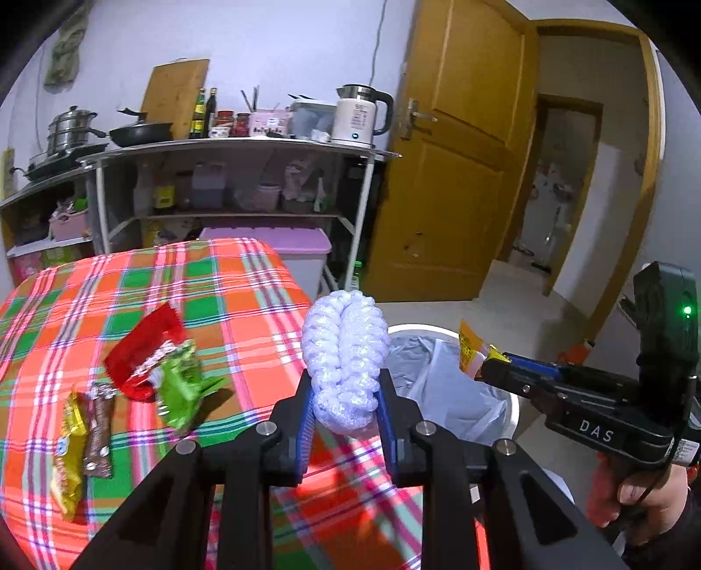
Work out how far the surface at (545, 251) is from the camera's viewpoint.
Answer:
Its depth is about 2.771m.
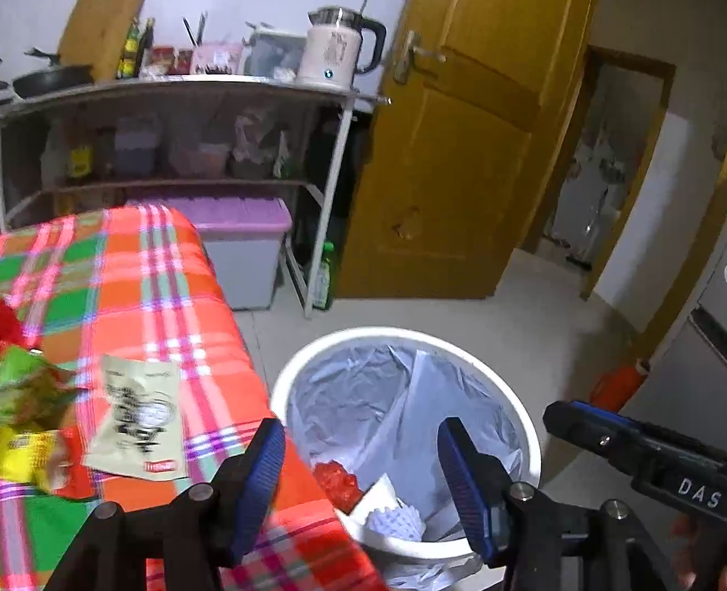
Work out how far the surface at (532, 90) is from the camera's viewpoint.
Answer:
Its depth is about 1.027m.
